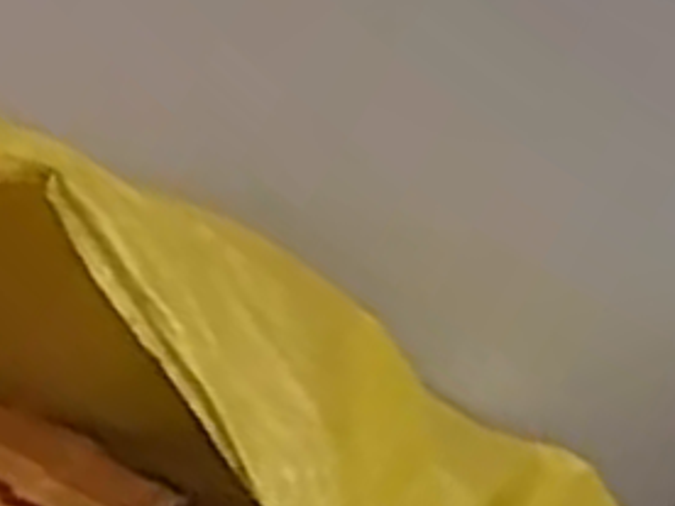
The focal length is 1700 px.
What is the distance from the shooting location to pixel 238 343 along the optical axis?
0.610 metres

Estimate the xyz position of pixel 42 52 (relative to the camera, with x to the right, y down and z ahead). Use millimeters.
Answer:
(-123, -84, 737)

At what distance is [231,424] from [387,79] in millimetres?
182

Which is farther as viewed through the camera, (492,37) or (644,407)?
(644,407)

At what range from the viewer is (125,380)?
32.76 inches

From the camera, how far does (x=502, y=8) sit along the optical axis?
0.350 meters

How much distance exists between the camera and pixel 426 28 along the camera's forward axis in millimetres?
396

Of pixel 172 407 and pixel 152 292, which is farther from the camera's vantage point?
pixel 172 407

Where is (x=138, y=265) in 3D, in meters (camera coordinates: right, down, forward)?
(-0.068, 0.004, 0.596)

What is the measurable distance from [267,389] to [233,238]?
7.6cm

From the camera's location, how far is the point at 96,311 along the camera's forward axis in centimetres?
82.3

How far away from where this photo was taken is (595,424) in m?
0.846

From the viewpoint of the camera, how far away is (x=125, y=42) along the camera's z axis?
2.271 ft

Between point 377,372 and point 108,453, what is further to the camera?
point 108,453

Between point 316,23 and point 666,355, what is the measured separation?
0.364m

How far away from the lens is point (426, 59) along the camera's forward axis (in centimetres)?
40.4

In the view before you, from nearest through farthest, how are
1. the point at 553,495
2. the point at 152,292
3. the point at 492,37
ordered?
the point at 492,37 → the point at 152,292 → the point at 553,495

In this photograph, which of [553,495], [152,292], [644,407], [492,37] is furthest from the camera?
[644,407]

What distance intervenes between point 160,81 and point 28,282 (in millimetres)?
209

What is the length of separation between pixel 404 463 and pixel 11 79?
10.28 inches

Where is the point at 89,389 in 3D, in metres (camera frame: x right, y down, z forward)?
(-0.120, 0.067, 0.848)

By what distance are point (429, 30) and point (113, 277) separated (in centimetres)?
23.7

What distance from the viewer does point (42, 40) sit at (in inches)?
28.89
